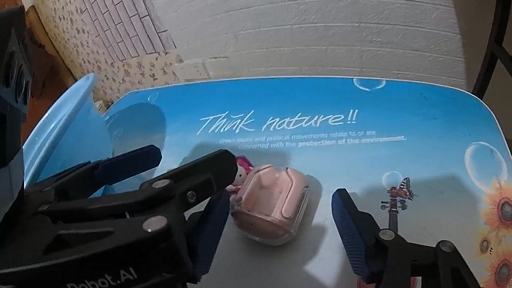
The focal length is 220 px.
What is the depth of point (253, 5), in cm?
55.9
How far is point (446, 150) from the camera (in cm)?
13.4
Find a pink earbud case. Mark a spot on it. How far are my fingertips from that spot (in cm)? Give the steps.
Where the fingertips would meet: pixel (281, 195), depth: about 12.9 cm
Pink earbud case: pixel (273, 204), depth: about 11.4 cm
Forward = object depth - fingertip depth = 11.4 - 12.9 = -1.5 cm
Right of the fingertips: about -0.4 cm
Down from the fingertips: about 0.1 cm
Total distance = sqrt(forward^2 + right^2 + down^2) = sqrt((-1.5)^2 + (-0.4)^2 + 0.1^2) = 1.6 cm
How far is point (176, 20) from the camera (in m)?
0.661
